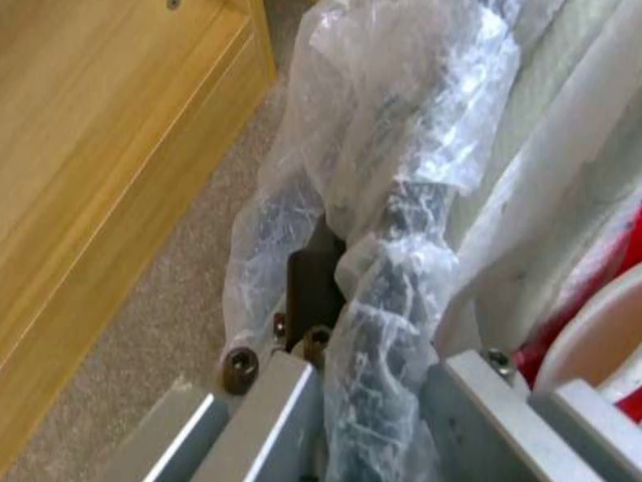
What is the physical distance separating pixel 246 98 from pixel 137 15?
0.119 metres

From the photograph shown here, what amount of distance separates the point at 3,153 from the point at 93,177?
0.092 meters

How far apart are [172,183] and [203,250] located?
0.060m

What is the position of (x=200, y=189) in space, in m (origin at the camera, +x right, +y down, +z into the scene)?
(-0.129, -0.041, 0.417)

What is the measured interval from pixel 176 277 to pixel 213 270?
3.8 centimetres

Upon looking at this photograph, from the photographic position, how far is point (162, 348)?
15.01 inches

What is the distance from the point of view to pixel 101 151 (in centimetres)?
34.1

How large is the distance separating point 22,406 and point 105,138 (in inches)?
7.70

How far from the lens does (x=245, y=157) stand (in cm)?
42.7

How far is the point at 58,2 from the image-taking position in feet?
1.253

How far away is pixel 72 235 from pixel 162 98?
0.119m

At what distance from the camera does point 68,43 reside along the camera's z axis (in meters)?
0.369

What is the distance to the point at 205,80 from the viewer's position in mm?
359

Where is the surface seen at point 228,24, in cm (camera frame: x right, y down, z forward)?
(-8.8, -15.4, 37.1)

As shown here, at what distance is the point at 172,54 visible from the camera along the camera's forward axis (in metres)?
0.363

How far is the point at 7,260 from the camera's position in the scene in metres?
0.317

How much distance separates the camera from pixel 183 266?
0.400 metres

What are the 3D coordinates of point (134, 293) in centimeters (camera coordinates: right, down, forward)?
(-19.1, 4.0, 39.4)
